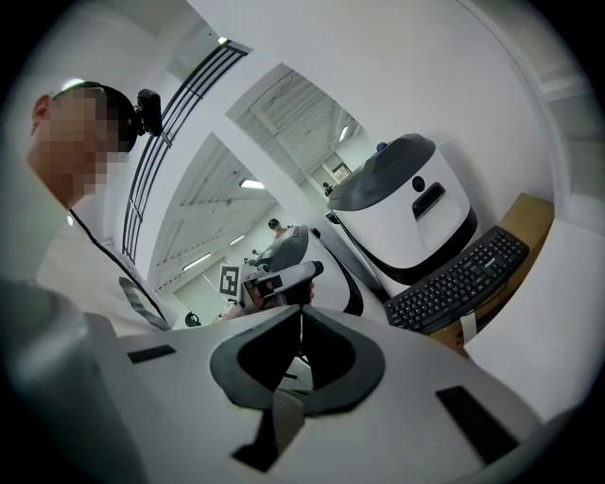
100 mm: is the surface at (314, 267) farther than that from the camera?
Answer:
yep
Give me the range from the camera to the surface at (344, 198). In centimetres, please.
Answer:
54.9
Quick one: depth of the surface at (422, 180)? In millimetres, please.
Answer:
379
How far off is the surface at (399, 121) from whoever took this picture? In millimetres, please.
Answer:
585
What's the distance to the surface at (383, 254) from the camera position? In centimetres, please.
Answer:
52.9
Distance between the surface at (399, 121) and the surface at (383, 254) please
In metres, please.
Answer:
0.777
